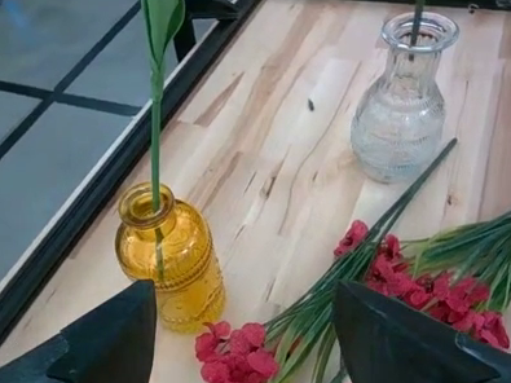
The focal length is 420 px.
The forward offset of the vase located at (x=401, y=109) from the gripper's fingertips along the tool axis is 0.245 m.
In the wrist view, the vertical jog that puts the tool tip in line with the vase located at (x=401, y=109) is 0.031 m up.
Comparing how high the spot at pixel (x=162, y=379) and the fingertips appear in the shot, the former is lower.
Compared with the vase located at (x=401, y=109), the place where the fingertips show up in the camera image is lower.
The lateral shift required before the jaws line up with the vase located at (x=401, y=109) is 0.143 m to the right.
